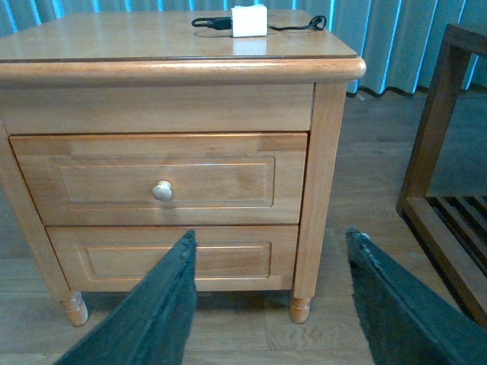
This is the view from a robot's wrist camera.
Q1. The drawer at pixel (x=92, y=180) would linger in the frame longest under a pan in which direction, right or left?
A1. Left.

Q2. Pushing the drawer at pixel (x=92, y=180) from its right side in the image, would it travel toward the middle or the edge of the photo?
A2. The edge.

